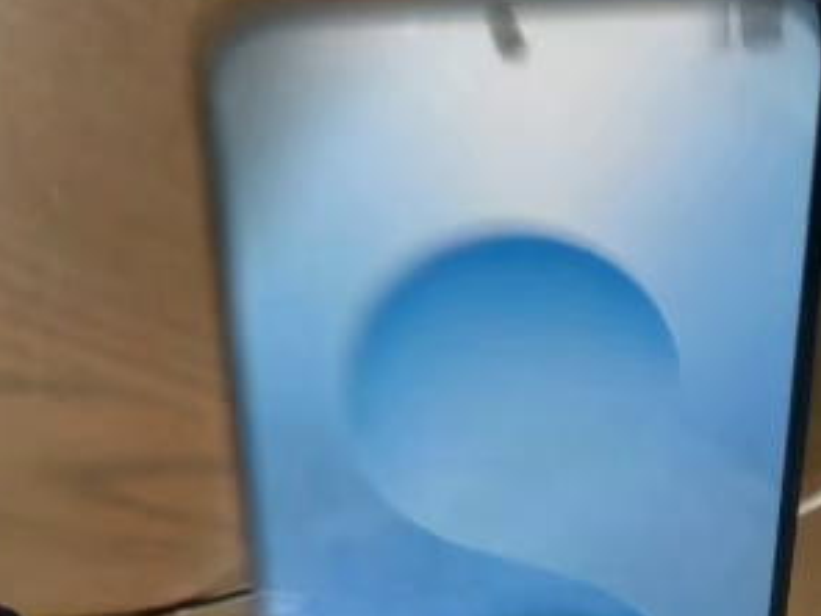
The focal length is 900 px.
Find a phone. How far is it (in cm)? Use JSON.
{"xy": [520, 165], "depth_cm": 10.5}
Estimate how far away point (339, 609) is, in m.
0.126
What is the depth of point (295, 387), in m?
0.116
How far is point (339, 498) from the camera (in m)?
0.121
